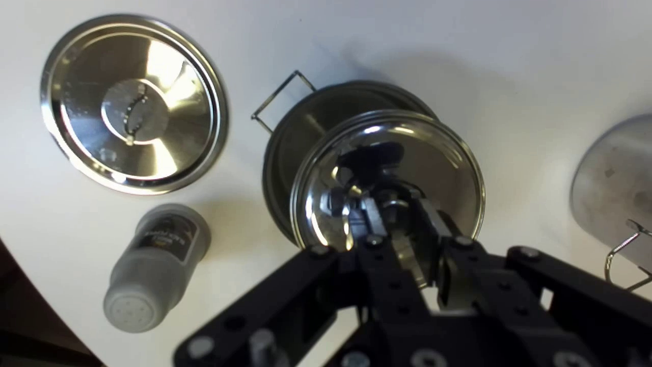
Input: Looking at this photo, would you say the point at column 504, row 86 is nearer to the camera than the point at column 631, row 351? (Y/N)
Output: N
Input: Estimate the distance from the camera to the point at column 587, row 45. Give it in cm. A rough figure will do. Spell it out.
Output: twenty-two centimetres
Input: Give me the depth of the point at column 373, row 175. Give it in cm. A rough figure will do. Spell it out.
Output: eighteen centimetres
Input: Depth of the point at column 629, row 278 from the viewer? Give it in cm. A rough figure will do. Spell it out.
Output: twenty-seven centimetres
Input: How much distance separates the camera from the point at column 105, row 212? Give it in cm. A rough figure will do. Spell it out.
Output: twenty-three centimetres
